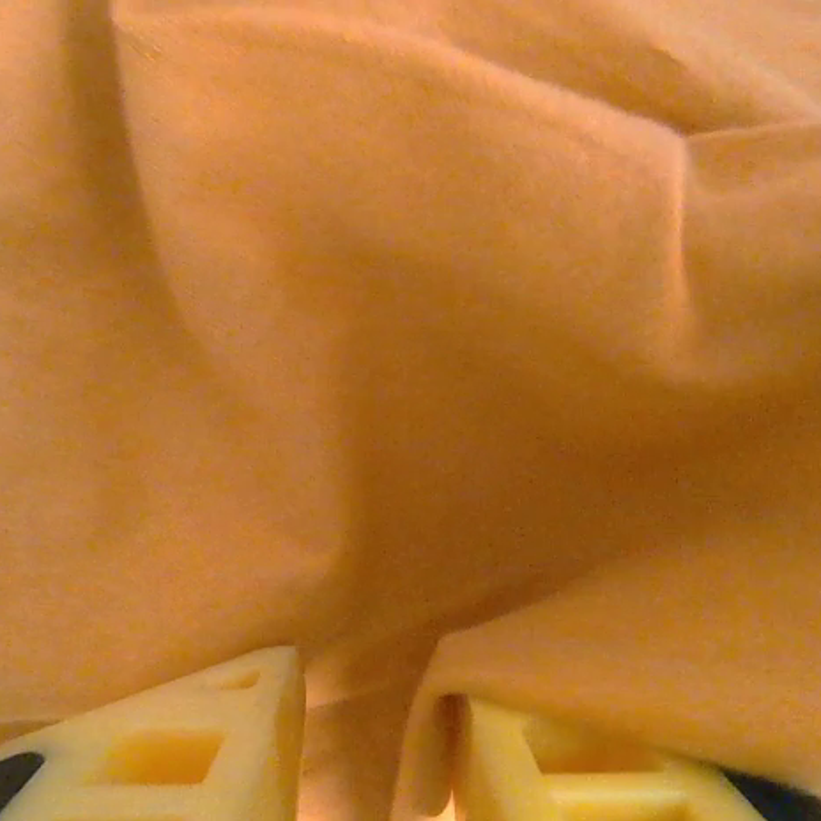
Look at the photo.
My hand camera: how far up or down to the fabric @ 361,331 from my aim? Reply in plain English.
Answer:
It's 43 mm up.
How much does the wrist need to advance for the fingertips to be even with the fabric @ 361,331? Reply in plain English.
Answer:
About 18 mm along the axis.
